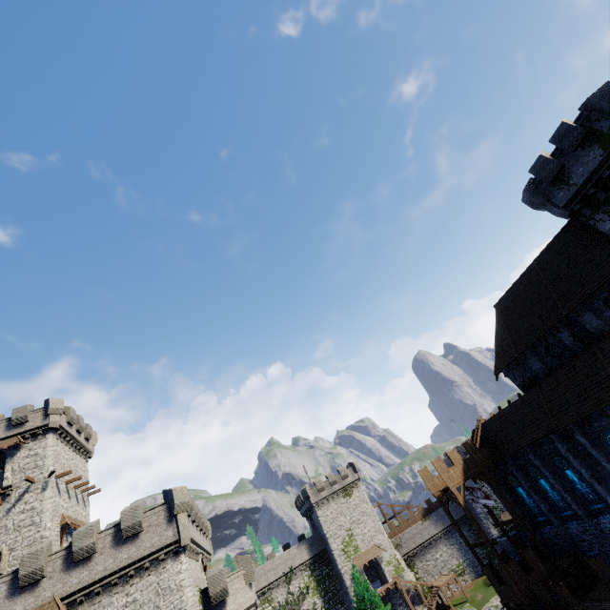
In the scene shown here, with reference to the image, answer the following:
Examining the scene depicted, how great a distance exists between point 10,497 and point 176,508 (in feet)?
56.2

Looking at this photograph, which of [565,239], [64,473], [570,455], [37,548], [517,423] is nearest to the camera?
[37,548]

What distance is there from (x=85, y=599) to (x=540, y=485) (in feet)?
118

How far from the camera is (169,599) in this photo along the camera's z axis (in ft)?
68.4

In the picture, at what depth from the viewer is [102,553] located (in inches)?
853

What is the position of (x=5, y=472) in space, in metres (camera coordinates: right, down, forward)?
(-28.12, 15.69, 28.61)

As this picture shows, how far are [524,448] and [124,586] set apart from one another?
32649 mm

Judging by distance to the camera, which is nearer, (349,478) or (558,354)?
(558,354)

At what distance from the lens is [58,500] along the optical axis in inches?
1156

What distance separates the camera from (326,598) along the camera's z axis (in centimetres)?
4775

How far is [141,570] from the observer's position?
70.9 ft

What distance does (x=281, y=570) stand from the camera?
1924 inches

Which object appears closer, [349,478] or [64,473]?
[64,473]

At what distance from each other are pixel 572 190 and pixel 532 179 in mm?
3057

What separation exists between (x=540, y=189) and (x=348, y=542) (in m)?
56.3

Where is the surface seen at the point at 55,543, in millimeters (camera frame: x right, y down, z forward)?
(-22102, 21173, 27047)

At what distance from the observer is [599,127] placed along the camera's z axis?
767 inches

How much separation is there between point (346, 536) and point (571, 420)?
4332 cm

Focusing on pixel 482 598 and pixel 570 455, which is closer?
pixel 570 455

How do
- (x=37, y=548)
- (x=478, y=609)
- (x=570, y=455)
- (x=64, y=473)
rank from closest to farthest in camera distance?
(x=37, y=548) → (x=570, y=455) → (x=64, y=473) → (x=478, y=609)

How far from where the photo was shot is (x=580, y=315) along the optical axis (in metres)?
23.2

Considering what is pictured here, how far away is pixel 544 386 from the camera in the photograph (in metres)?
25.4

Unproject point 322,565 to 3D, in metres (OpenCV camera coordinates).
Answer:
(2.91, 43.00, 50.31)
